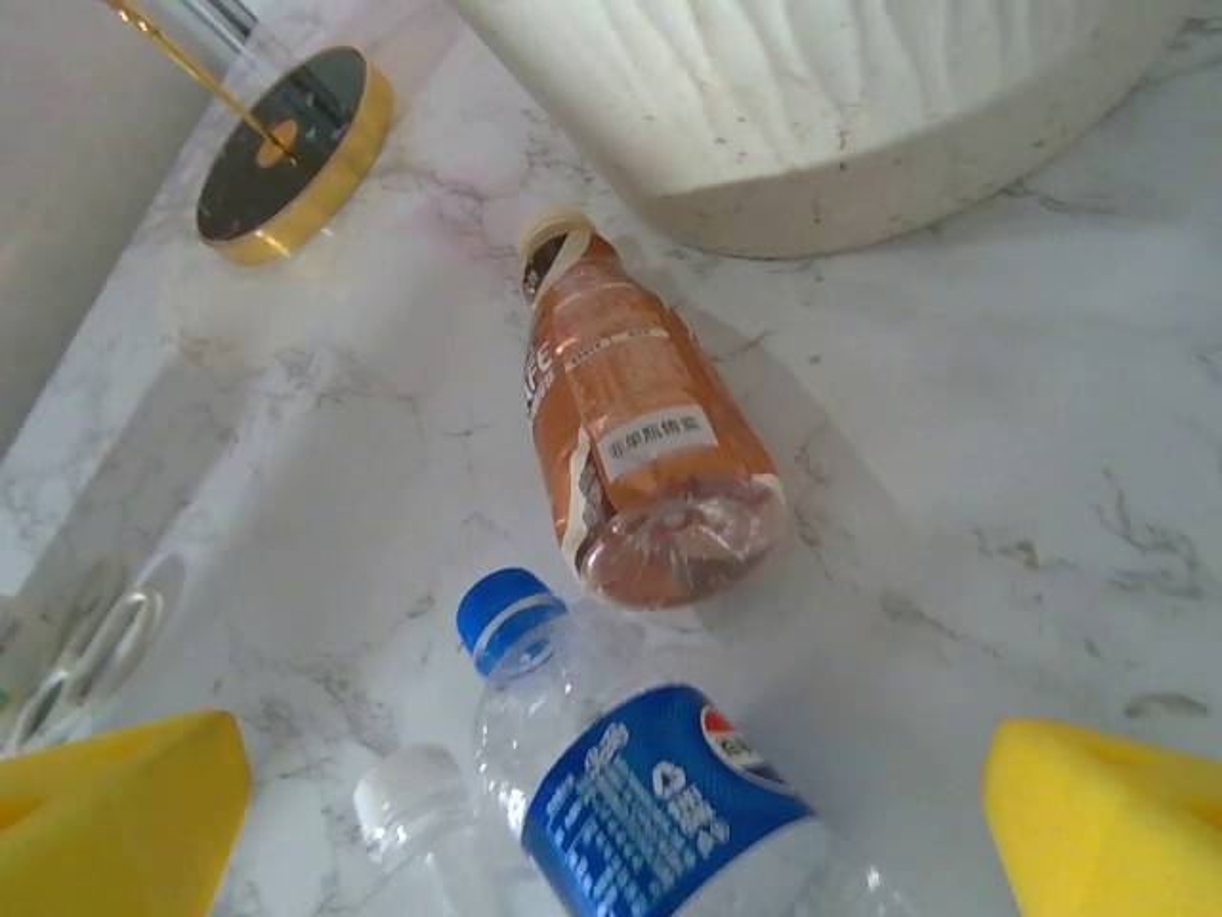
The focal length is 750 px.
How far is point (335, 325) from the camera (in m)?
0.388
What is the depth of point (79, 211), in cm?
62.4
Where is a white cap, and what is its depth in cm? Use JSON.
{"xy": [413, 784], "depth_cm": 20.2}
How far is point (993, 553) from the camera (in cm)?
18.9
